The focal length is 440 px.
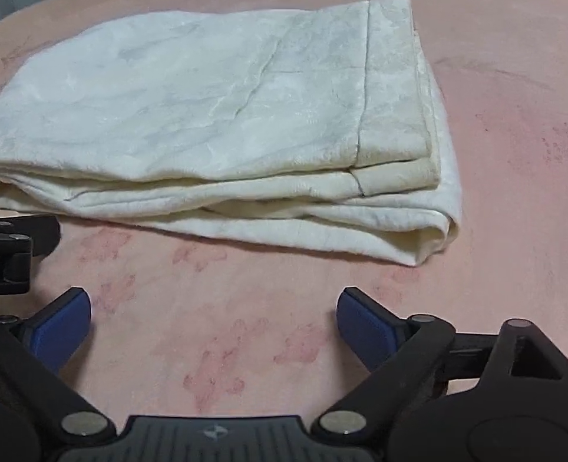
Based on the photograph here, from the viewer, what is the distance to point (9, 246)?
0.127m

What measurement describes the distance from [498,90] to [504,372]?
0.961ft

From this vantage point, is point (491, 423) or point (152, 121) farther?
point (152, 121)

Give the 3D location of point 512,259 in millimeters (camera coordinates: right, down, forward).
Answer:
(111, 16, 194)

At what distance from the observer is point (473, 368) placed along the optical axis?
94 millimetres

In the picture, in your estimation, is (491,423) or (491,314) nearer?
(491,423)

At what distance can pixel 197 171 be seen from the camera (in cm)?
19.8

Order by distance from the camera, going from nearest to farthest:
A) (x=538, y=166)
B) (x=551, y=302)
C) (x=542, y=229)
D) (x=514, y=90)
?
(x=551, y=302)
(x=542, y=229)
(x=538, y=166)
(x=514, y=90)

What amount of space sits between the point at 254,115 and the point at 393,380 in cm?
17.2

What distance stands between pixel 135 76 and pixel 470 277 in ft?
0.749

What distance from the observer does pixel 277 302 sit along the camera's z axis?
194 millimetres

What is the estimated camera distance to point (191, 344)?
181 mm

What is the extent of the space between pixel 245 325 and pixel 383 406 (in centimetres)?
12.4

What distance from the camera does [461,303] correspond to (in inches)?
7.18

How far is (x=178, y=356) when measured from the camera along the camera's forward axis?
17.8 centimetres

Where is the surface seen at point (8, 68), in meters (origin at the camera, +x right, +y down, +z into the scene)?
(-0.280, -0.165, 0.369)

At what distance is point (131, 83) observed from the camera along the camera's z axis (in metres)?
0.256

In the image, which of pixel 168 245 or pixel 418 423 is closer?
pixel 418 423

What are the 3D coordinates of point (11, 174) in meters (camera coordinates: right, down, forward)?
(-0.158, -0.031, 0.222)

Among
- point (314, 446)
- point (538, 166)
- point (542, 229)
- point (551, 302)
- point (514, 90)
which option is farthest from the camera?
point (514, 90)

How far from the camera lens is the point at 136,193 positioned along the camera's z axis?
0.215m

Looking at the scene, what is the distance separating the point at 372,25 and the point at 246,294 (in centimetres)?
18.7

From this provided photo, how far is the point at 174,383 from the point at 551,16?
57.5 cm
